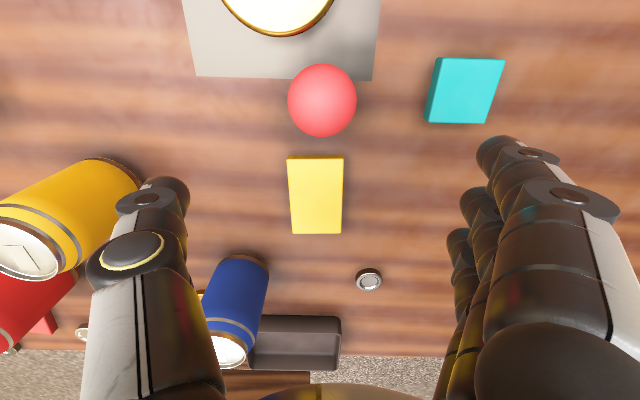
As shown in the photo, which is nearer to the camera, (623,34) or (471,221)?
(471,221)

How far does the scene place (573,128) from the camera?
249mm

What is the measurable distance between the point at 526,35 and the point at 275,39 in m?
0.199

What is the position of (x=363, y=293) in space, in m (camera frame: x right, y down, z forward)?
(0.060, 0.129, 0.367)

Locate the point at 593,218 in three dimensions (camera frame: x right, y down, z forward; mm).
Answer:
(72, 5, 70)

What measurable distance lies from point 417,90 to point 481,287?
18.8cm

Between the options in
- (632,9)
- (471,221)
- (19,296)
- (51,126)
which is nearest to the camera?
(471,221)

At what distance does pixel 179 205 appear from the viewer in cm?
13.6

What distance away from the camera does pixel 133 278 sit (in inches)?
3.26

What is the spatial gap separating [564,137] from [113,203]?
16.47 inches

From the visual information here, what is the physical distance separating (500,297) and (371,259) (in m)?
0.286

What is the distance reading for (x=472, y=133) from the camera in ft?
0.826

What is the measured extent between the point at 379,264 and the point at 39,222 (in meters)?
0.318

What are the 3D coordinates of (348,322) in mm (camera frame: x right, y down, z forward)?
(43, 184, 401)

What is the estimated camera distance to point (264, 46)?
216 millimetres

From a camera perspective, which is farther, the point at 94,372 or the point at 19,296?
the point at 19,296

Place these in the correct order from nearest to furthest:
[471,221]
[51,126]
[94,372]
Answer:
[94,372]
[471,221]
[51,126]

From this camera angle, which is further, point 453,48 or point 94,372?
point 453,48

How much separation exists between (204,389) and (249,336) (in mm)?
214

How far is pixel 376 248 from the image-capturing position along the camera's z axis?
1.068 ft

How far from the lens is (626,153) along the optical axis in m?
0.261

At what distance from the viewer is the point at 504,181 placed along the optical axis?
0.105 m

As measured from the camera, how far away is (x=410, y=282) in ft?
1.167
